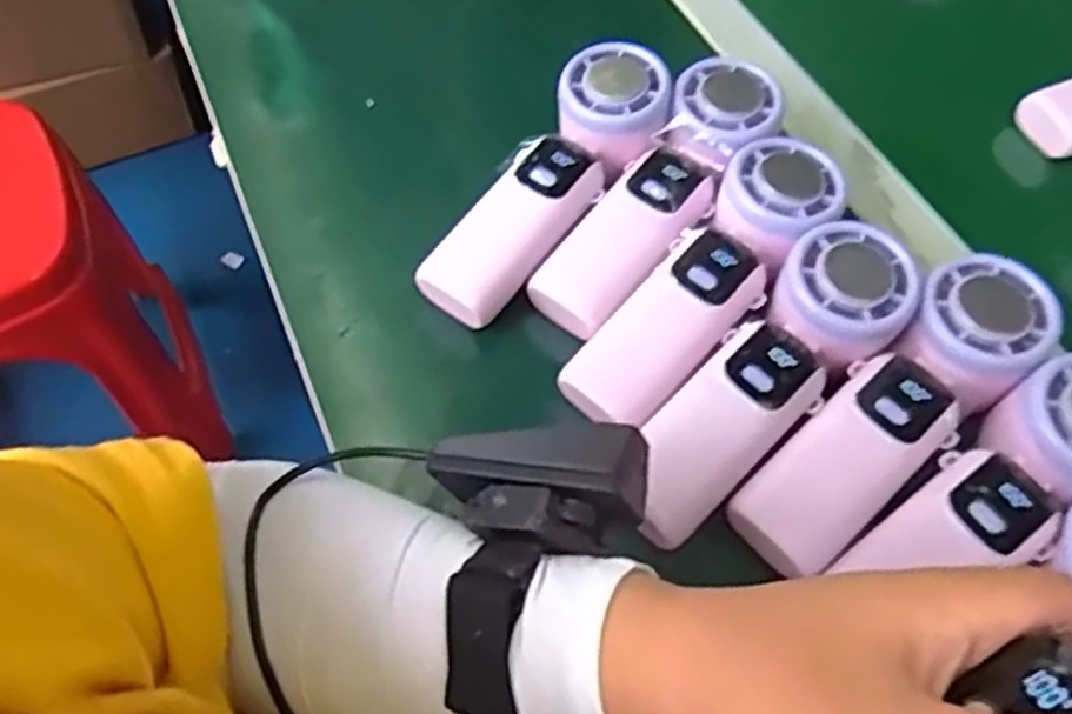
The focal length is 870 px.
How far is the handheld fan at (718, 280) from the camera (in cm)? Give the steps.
Edge pixels: (819, 151), (585, 415)
Real span ~ 16.4 cm
Span in the image = sqrt((819 - 585)**2 + (415 - 151)**2) = 353 px
Depth = focal length * real span / span in the image = 870 * 16.4 / 353 = 40.4 cm
